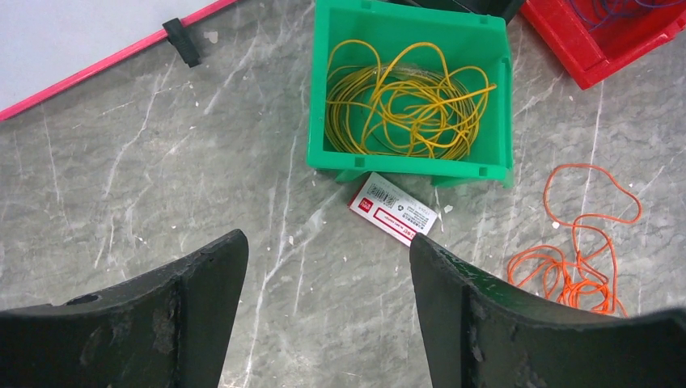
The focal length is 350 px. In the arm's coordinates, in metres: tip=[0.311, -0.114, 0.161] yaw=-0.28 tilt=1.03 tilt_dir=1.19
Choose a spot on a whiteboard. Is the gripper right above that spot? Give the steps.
Whiteboard: pixel (69, 36)
Spot straight below the gripper: (306, 239)
Offset right in the image ≈ -0.177 m
Offset up in the image ≈ 0.142 m
Image right, in the arm's axes = (cos(yaw), sin(yaw)) = (cos(-0.28), sin(-0.28)) = (0.961, -0.276)
Image up, in the arm's axes = (-sin(yaw), cos(yaw)) = (0.276, 0.961)
Move = offset right * image right + offset up * image up = -0.177 * (0.961, -0.276) + 0.142 * (0.276, 0.961) = (-0.131, 0.185) m
Target = tip + move = (0.311, -0.114) + (-0.131, 0.185) = (0.180, 0.071) m
Length of the move = sqrt((-0.131)^2 + 0.185^2) = 0.227 m
Lined up (within 0.02 m)? 0.227 >= 0.02, so no
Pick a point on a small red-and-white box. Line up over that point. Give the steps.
Small red-and-white box: pixel (384, 205)
Spot straight below the gripper: (306, 239)
Offset right in the image ≈ 0.065 m
Offset up in the image ≈ 0.029 m
Image right, in the arm's axes = (cos(yaw), sin(yaw)) = (cos(-0.28), sin(-0.28)) = (0.961, -0.276)
Image up, in the arm's axes = (-sin(yaw), cos(yaw)) = (0.276, 0.961)
Move = offset right * image right + offset up * image up = 0.065 * (0.961, -0.276) + 0.029 * (0.276, 0.961) = (0.070, 0.010) m
Target = tip + move = (0.311, -0.114) + (0.070, 0.010) = (0.381, -0.104) m
Length of the move = sqrt(0.070^2 + 0.010^2) = 0.071 m
Already lined up (within 0.02 m)? 0.071 >= 0.02, so no
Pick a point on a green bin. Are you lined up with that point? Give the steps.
Green bin: pixel (389, 24)
Spot straight below the gripper: (306, 239)
Offset right in the image ≈ 0.052 m
Offset up in the image ≈ 0.155 m
Image right, in the arm's axes = (cos(yaw), sin(yaw)) = (cos(-0.28), sin(-0.28)) = (0.961, -0.276)
Image up, in the arm's axes = (-sin(yaw), cos(yaw)) = (0.276, 0.961)
Move = offset right * image right + offset up * image up = 0.052 * (0.961, -0.276) + 0.155 * (0.276, 0.961) = (0.093, 0.135) m
Target = tip + move = (0.311, -0.114) + (0.093, 0.135) = (0.404, 0.021) m
Length of the move = sqrt(0.093^2 + 0.135^2) = 0.164 m
Lined up (within 0.02 m)? 0.164 >= 0.02, so no
